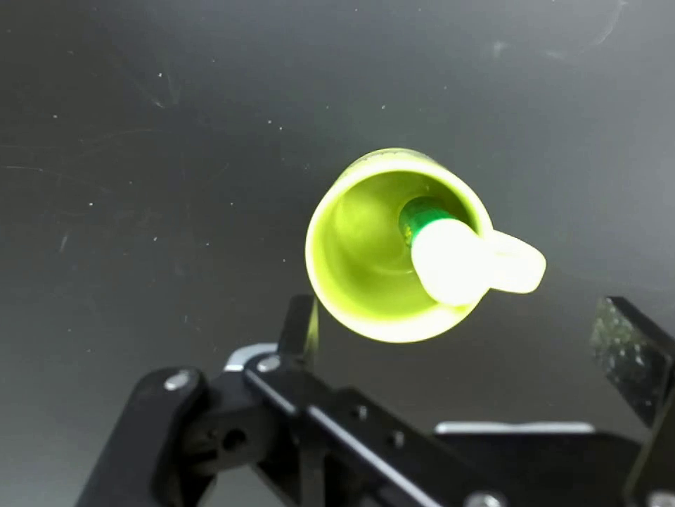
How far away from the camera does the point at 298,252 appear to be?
1.113 ft

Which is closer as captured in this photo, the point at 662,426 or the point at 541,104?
the point at 662,426

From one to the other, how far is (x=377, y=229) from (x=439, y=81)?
96mm

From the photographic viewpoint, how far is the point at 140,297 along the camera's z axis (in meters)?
0.357

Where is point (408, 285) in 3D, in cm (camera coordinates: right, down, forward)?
(4.3, 1.9, 30.7)

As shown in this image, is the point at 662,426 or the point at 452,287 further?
the point at 452,287

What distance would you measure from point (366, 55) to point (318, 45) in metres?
0.029

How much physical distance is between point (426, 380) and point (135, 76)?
0.271 metres

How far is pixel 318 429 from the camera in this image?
0.089 meters

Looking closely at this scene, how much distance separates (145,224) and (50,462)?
20.7 cm

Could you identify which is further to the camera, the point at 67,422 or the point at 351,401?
the point at 67,422

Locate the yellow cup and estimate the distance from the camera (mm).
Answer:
[364,274], 312 mm

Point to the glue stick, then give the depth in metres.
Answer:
[450,261], 0.215 metres

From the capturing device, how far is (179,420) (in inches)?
3.84

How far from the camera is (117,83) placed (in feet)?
1.052

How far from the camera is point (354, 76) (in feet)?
1.008

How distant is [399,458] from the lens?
0.080 metres

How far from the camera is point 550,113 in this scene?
0.993 feet

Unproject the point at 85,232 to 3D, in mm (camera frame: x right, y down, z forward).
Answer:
(-165, -14, 348)
